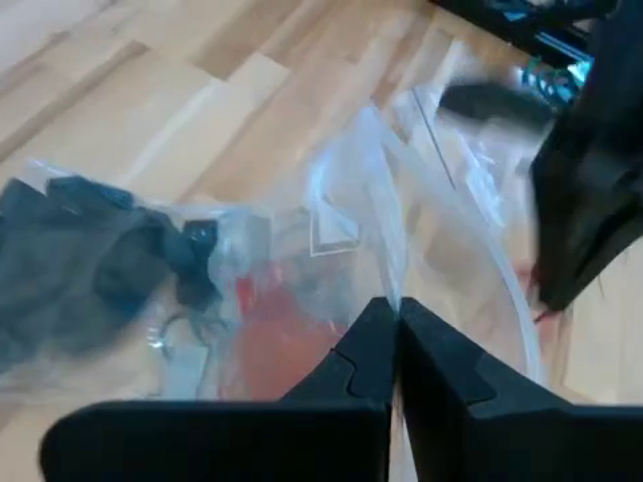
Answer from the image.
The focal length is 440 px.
[request] depth from camera for point x=154, y=297
In millimetres, please.
[reply] 273 millimetres
[request] depth from camera for point x=401, y=358
In millimetres, please.
[reply] 86 millimetres
[request] depth from camera for point x=607, y=190
In millimetres, please.
[reply] 190 millimetres
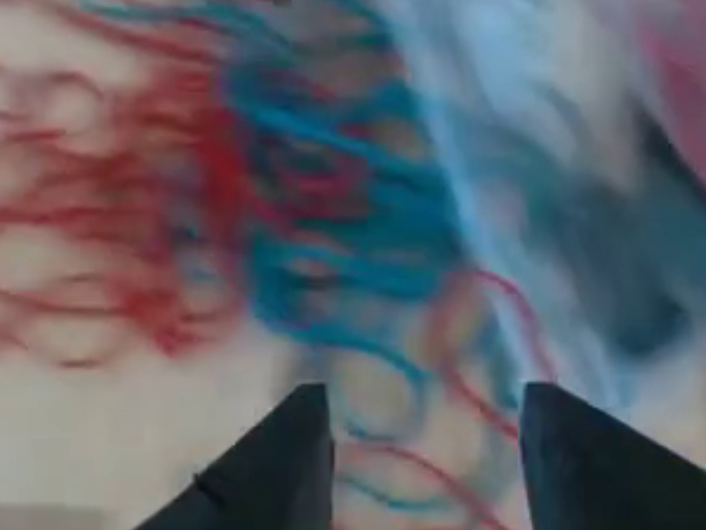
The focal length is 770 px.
[request] depth from camera for point x=81, y=76
In millimetres, please.
[reply] 246 millimetres
[request] depth from camera for point x=405, y=359
In millimetres, please.
[reply] 229 millimetres
[request] depth from camera for point x=3, y=15
In millimetres, please.
[reply] 250 millimetres
